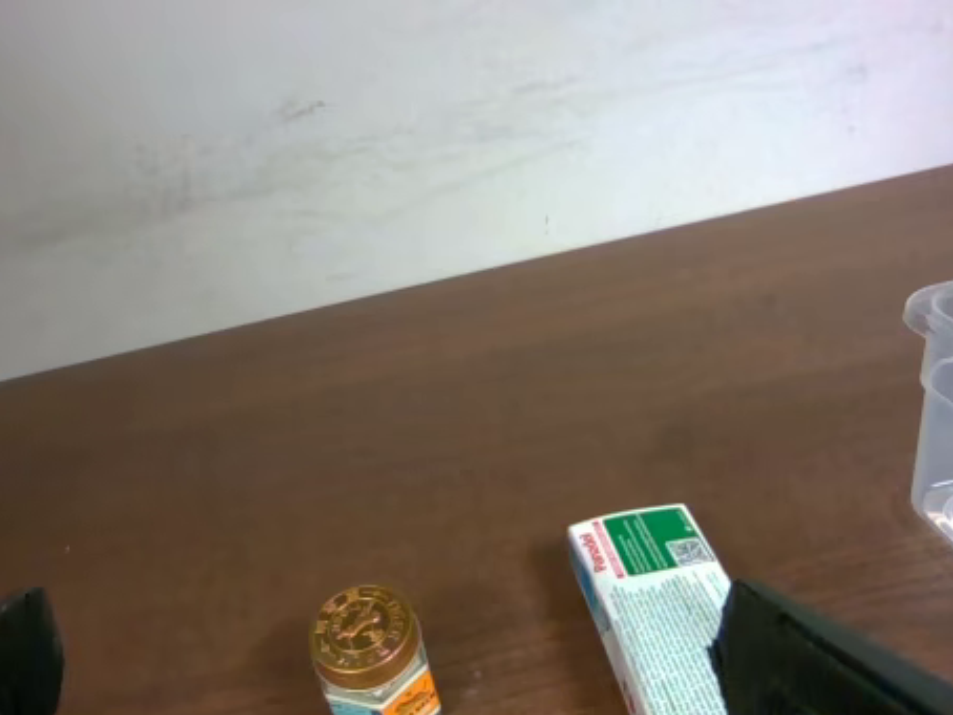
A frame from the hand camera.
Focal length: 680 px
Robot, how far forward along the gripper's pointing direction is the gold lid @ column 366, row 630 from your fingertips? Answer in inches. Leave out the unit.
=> 4.2
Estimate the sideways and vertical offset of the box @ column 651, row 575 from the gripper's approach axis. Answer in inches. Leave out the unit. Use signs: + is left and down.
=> -3.9, 4.4
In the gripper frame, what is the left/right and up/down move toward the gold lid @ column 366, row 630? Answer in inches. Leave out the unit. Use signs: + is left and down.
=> 0.4, 4.4
